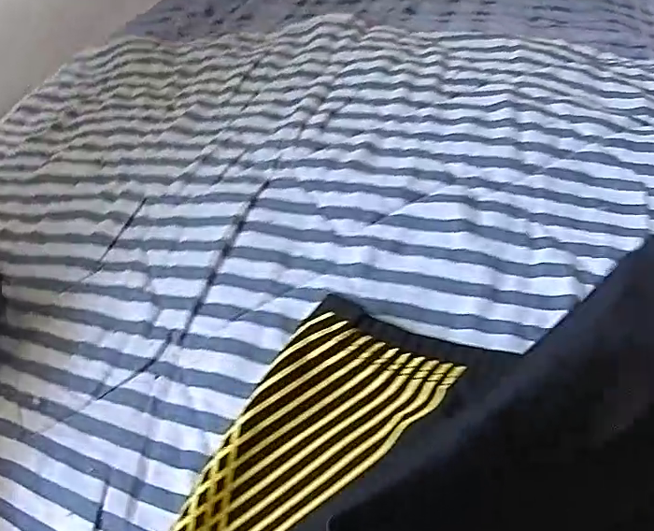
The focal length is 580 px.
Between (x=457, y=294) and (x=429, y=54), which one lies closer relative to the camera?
(x=457, y=294)

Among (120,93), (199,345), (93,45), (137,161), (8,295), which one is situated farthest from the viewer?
(93,45)

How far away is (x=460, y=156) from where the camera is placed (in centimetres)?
38.6

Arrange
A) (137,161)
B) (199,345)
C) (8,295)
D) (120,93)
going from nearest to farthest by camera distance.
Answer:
(199,345), (8,295), (137,161), (120,93)

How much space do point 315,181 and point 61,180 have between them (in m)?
0.245

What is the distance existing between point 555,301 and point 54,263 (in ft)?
1.119

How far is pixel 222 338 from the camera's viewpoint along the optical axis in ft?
1.022

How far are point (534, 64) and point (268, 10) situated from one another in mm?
364

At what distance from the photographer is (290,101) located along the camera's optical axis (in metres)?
0.481

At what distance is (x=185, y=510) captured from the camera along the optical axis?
0.220 m

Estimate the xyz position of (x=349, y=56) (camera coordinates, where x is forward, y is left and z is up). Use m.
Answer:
(0.519, -0.020, 0.199)

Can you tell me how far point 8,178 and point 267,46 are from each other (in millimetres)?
293

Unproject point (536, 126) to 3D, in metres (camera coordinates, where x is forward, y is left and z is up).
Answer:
(0.400, -0.151, 0.108)

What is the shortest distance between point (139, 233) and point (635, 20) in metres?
0.576

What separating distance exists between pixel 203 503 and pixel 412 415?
0.097m

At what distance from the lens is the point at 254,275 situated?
0.343 m

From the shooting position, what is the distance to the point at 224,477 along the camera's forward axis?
0.229 metres

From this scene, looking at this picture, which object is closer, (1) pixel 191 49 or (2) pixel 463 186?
(2) pixel 463 186

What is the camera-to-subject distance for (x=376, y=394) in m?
0.246

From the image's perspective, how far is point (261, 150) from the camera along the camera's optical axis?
0.437 meters

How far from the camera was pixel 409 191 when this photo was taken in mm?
369

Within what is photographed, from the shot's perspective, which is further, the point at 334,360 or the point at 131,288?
the point at 131,288

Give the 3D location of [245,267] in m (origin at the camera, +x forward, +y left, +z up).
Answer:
(0.349, 0.049, -0.001)
